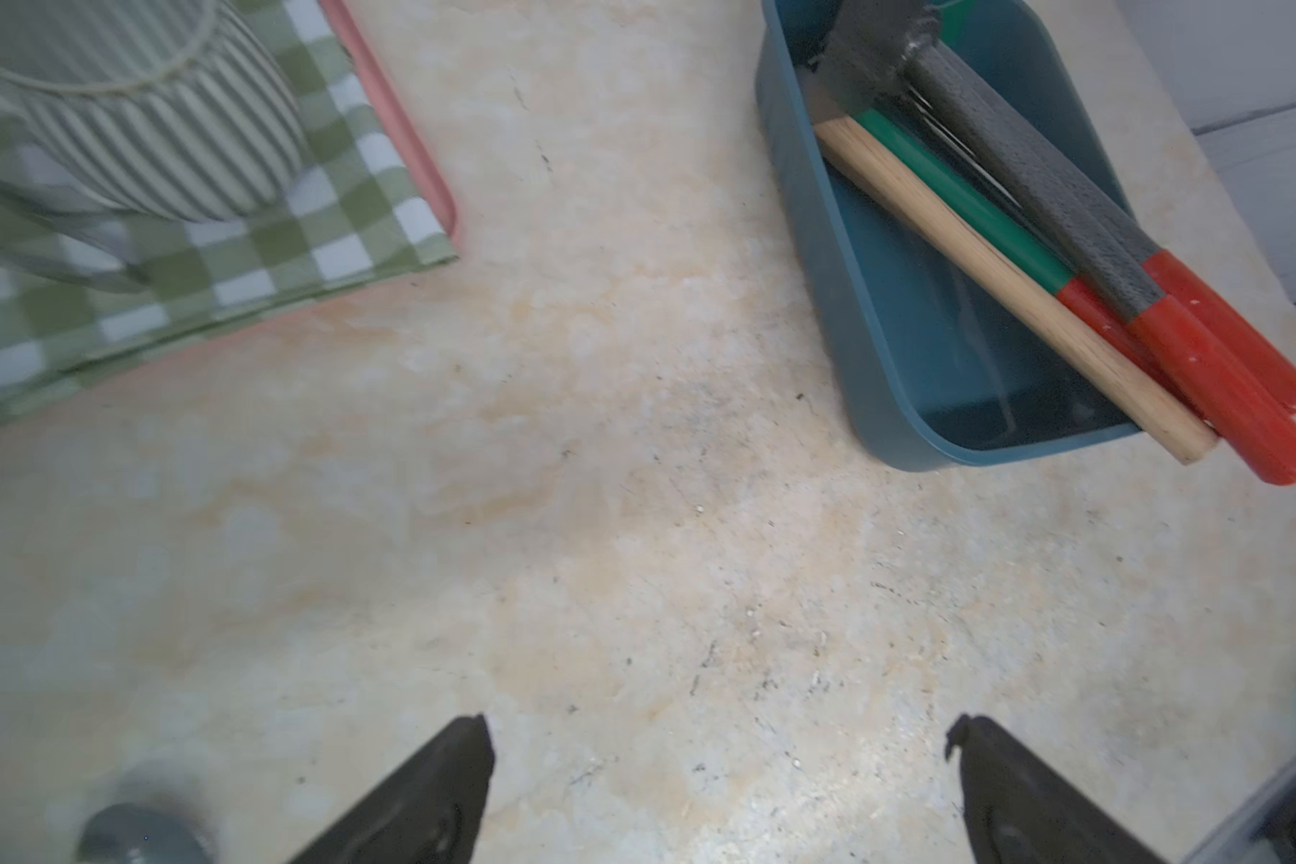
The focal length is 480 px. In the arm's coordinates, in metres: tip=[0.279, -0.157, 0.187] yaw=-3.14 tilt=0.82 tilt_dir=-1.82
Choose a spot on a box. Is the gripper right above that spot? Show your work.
Box: at (822, 260)
Spot straight below the gripper: (622, 666)
Error right in the picture ~ 0.106 m
Error up in the picture ~ 0.218 m
Picture right, in the arm's axes = (cos(yaw), sin(yaw)) = (cos(-3.14), sin(-3.14)) = (-1.000, -0.002)
Picture up, in the arm's axes = (-sin(yaw), cos(yaw)) = (0.002, -1.000)
Move = error right * picture right + error up * picture up = 0.106 * (-1.000, -0.002) + 0.218 * (0.002, -1.000) = (-0.106, -0.218) m
Target = tip + move = (0.279, -0.157) + (-0.106, -0.218) = (0.173, -0.375) m
Length of the move = sqrt((-0.106)**2 + (-0.218)**2) = 0.242 m
Lined up (within 0.02 m)? 0.242 >= 0.02, so no
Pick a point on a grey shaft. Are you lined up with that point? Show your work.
Grey shaft: at (1047, 186)
Spot straight below the gripper: (622, 666)
Error right in the picture ~ 0.236 m
Error up in the picture ~ 0.258 m
Picture right, in the arm's axes = (cos(yaw), sin(yaw)) = (cos(-3.14), sin(-3.14)) = (-1.000, -0.002)
Picture up, in the arm's axes = (-sin(yaw), cos(yaw)) = (0.002, -1.000)
Move = error right * picture right + error up * picture up = 0.236 * (-1.000, -0.002) + 0.258 * (0.002, -1.000) = (-0.235, -0.258) m
Target = tip + move = (0.279, -0.157) + (-0.235, -0.258) = (0.044, -0.415) m
Length of the move = sqrt((-0.235)**2 + (-0.258)**2) = 0.349 m
Lined up (within 0.02 m)? 0.349 >= 0.02, so no
